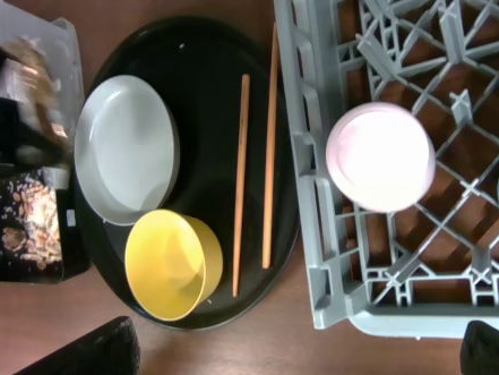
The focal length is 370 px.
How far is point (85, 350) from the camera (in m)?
0.073
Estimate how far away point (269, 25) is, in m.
0.388
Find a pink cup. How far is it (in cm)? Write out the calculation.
Pixel: (380, 148)
Opposite edges: (341, 117), (420, 196)
Span in the image = sqrt((420 - 341)**2 + (196 - 117)**2) = 112 px
Real span ~ 6.5 cm
Depth = focal length * real span / span in the image = 370 * 6.5 / 112 = 21.5 cm
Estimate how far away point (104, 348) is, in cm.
7.9
